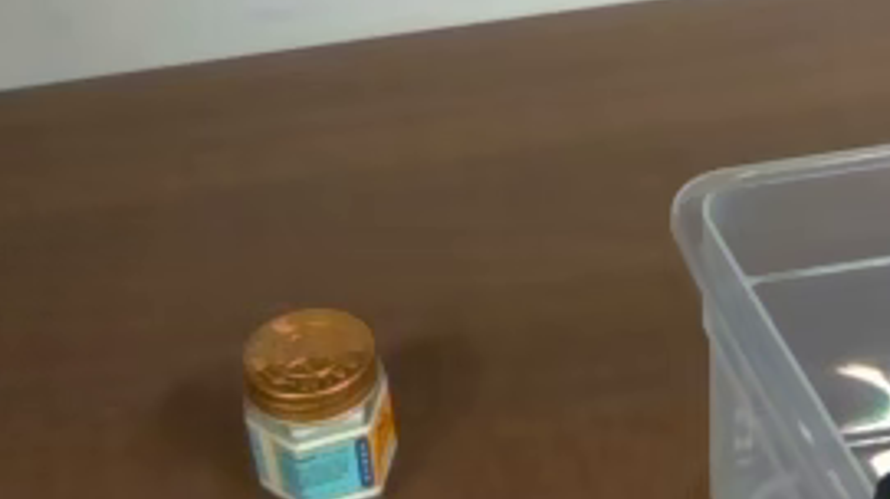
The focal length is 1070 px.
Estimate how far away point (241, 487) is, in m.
0.338
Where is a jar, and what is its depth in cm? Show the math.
Location: (323, 434)
Endpoints: (246, 424), (388, 396)
Size in pixels = sqrt((388 - 246)^2 + (424 - 396)^2) = 145 px
Actual size: about 4.3 cm
Distance = focal length * actual size / size in pixels = 1070 * 4.3 / 145 = 31.7 cm
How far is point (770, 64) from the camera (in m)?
0.542
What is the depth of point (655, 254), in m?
0.415
